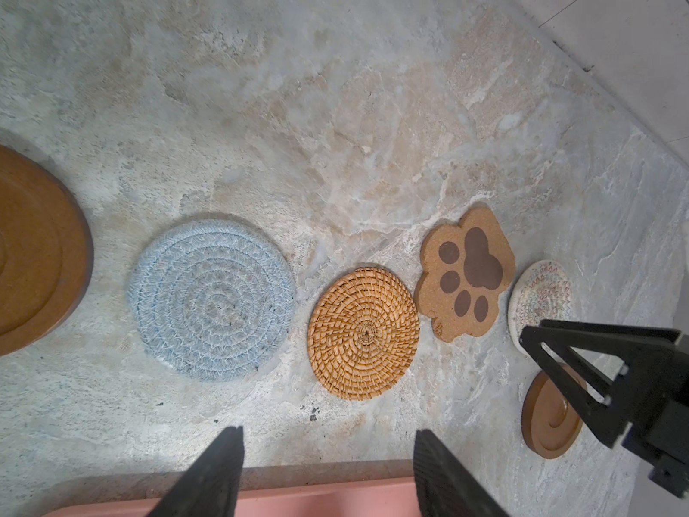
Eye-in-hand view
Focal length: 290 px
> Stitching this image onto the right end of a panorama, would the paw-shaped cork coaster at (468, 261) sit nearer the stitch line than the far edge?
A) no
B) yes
A
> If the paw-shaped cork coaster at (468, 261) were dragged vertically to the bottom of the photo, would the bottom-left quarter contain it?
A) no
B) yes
A
